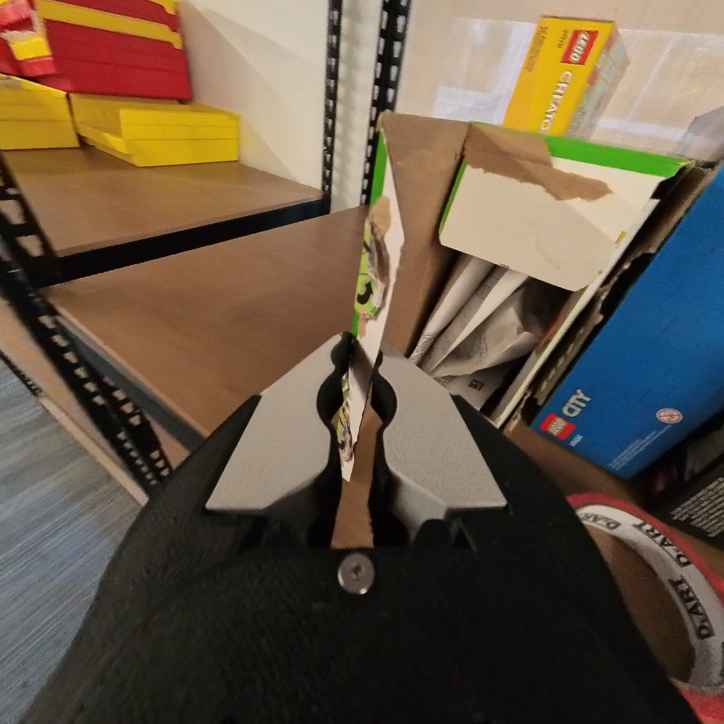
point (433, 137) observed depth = 0.120 meters
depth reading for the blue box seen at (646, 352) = 0.186 meters
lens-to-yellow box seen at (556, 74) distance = 0.275 meters
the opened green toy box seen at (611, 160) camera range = 0.119 meters
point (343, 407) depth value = 0.157 meters
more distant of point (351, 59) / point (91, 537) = point (91, 537)
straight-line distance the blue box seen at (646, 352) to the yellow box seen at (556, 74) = 0.270 meters
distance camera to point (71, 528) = 1.149 meters
